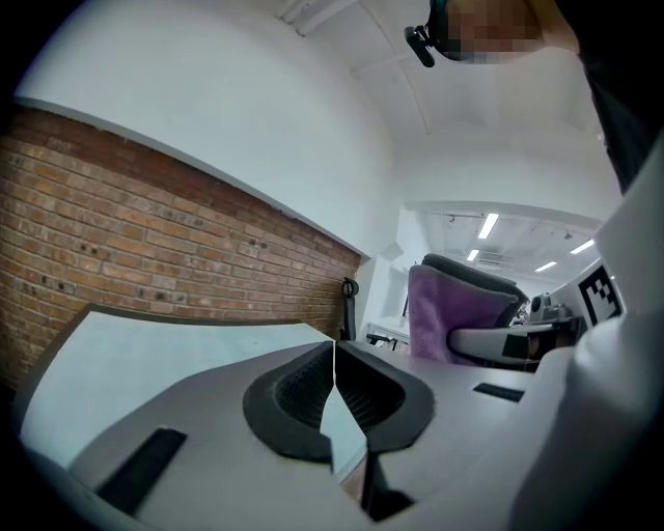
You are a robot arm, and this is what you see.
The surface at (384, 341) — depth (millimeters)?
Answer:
1456 mm
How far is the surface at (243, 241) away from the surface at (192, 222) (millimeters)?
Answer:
267 mm
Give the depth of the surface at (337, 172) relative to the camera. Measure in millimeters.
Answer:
1026 mm
